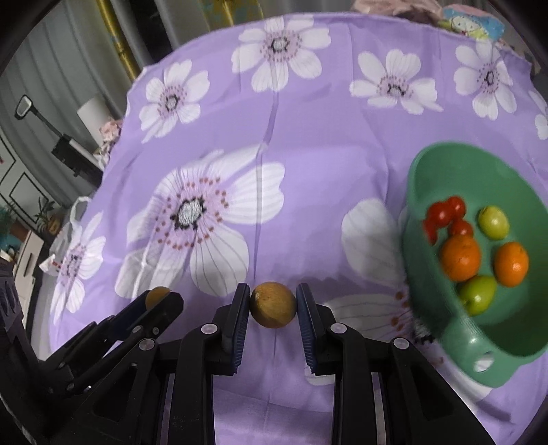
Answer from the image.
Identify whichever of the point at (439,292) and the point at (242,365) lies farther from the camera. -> point at (242,365)
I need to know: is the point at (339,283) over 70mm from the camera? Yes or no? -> Yes
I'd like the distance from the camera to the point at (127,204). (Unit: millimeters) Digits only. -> 312
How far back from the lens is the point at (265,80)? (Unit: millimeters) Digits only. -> 401
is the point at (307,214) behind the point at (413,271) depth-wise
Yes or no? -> Yes
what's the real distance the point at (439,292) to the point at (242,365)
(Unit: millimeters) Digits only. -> 152
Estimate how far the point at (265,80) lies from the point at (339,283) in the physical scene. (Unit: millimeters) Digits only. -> 472
